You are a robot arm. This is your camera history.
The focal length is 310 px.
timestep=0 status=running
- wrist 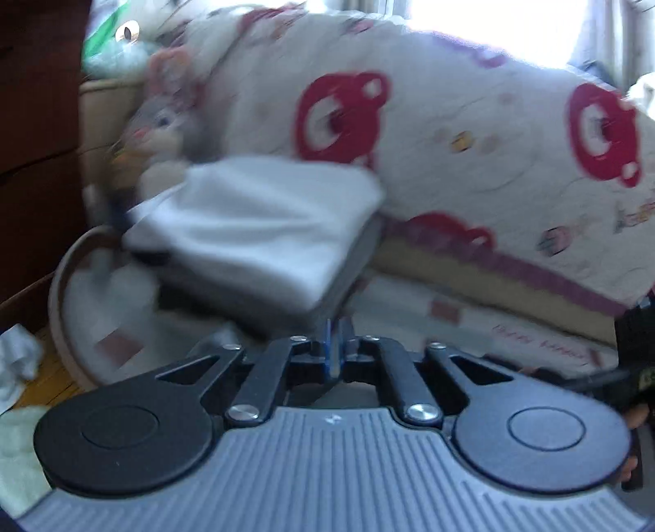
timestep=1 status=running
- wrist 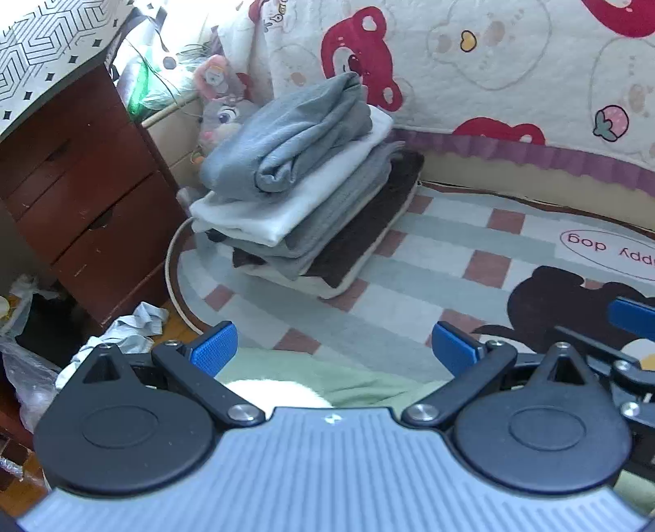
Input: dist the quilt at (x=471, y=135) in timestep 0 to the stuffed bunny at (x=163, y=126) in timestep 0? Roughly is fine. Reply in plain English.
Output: Roughly 661 millimeters.
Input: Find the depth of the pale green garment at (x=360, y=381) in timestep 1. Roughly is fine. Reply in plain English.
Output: Maybe 399 millimeters.
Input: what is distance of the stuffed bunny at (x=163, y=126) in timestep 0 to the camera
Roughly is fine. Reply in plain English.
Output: 574 millimeters.
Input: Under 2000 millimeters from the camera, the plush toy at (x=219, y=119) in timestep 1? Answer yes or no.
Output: Yes
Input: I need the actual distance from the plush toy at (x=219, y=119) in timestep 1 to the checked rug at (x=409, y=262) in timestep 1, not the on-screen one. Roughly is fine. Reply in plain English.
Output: roughly 685 millimeters
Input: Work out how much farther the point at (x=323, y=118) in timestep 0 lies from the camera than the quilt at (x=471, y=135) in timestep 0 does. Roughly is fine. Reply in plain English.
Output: About 98 millimeters further away.
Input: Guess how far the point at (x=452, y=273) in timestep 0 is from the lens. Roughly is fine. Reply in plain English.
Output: Estimated at 640 millimeters.
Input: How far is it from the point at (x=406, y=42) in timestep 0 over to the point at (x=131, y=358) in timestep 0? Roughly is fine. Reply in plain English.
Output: 773 millimeters
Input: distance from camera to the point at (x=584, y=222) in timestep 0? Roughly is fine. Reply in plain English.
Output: It's roughly 477 millimeters from the lens.
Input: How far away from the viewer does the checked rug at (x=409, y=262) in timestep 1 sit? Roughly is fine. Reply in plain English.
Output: Somewhere near 550 millimeters.
